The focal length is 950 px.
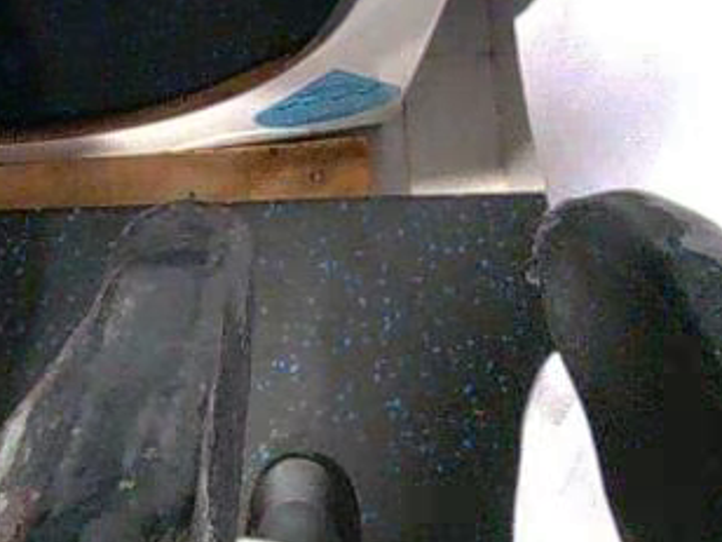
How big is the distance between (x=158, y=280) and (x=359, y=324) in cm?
58.1

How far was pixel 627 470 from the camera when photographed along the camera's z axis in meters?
0.09

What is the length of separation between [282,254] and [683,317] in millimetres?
590

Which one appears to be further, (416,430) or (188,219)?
(416,430)

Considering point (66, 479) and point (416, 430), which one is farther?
point (416, 430)

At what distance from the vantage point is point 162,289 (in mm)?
72

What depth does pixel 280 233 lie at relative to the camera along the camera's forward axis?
662mm

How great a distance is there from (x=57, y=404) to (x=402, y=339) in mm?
592

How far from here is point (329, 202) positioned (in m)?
0.67

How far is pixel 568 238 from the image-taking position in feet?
0.32

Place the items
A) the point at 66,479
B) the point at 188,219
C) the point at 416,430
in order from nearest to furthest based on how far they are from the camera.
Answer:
the point at 66,479
the point at 188,219
the point at 416,430

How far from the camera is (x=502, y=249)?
661mm

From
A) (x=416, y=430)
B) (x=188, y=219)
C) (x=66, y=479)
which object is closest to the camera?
(x=66, y=479)

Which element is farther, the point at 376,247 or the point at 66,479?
the point at 376,247

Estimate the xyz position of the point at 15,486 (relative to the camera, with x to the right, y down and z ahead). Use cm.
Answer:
(-2.2, 1.4, 6.0)

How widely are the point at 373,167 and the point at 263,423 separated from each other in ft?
0.75

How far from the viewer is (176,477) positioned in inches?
2.38

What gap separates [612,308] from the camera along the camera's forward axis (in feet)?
0.29

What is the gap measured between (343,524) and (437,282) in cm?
17.1

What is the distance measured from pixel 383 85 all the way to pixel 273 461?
0.874 feet

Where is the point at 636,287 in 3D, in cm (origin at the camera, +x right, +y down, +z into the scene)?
(2.3, 0.1, 8.3)

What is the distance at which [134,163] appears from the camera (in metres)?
0.73

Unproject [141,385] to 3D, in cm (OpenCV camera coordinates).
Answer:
(-1.5, 0.8, 6.4)
